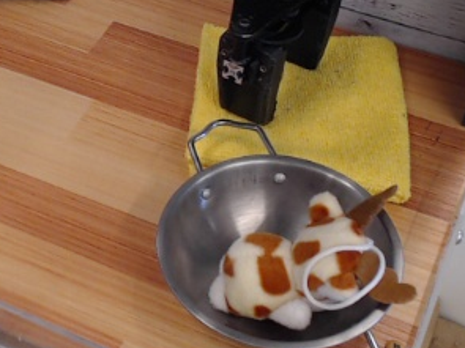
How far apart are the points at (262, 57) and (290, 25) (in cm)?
3.8
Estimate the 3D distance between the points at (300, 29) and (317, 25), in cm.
1.1
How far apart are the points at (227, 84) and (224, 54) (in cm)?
2.3
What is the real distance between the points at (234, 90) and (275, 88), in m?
0.024
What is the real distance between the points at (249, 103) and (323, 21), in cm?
6.2
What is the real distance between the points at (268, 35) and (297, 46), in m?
0.063
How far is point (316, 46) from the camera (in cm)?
49.7
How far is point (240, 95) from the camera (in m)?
0.465
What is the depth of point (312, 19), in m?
0.493
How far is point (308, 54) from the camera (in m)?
0.502
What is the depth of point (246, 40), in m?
0.424
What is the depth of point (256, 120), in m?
0.462
